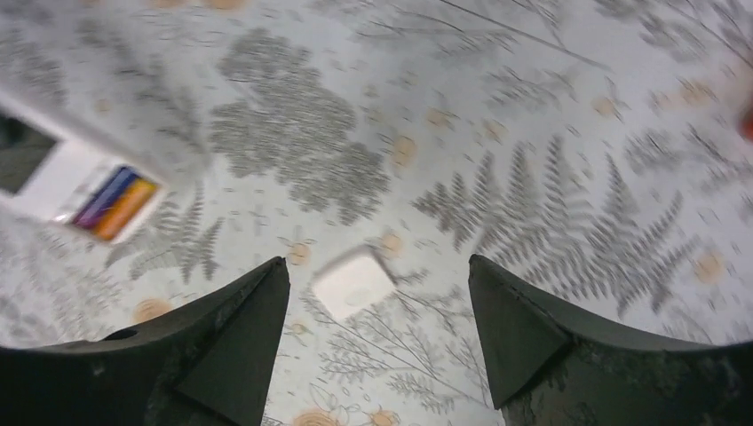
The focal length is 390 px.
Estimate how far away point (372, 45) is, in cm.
21.5
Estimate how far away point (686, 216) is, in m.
0.21
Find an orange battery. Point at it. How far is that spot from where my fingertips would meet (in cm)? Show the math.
Where the fingertips would meet: at (378, 264), depth ≈ 14.9 cm
Orange battery: at (142, 188), depth ≈ 19.5 cm
Ahead = object depth - fingertip depth = 19.5 - 14.9 = 4.6 cm
Right of the fingertips ≈ -12.1 cm
Down from the fingertips ≈ -3.3 cm
Total distance = sqrt(ahead^2 + right^2 + down^2) = sqrt(4.6^2 + (-12.1)^2 + (-3.3)^2) = 13.4 cm
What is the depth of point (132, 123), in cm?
25.2
